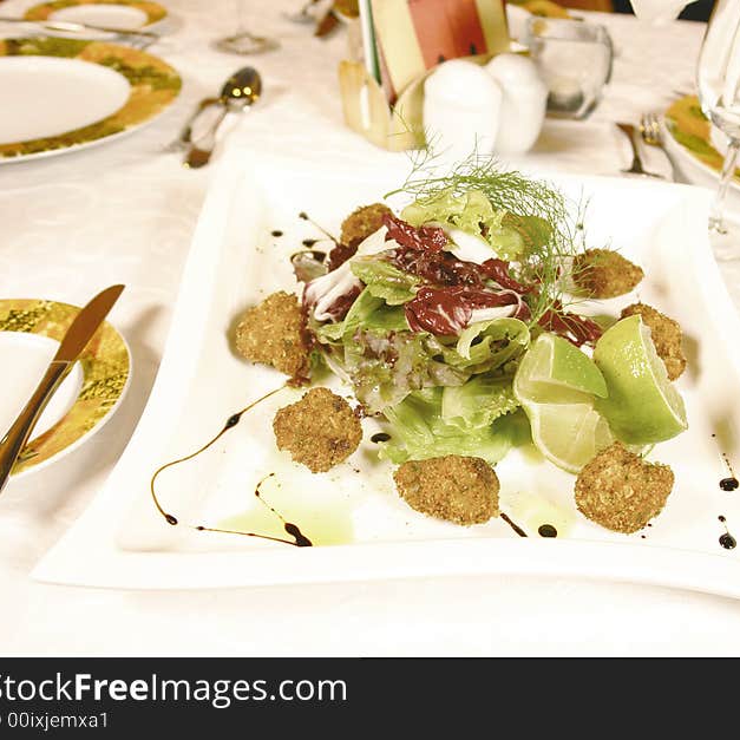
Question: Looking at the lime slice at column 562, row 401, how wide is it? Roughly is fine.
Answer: It measures about 37 millimetres.

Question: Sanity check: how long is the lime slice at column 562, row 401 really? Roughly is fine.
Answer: I'd guess 61 millimetres.

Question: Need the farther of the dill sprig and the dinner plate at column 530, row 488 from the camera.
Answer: It would be the dill sprig.

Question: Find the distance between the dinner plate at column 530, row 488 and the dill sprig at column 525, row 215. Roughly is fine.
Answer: ~150 millimetres

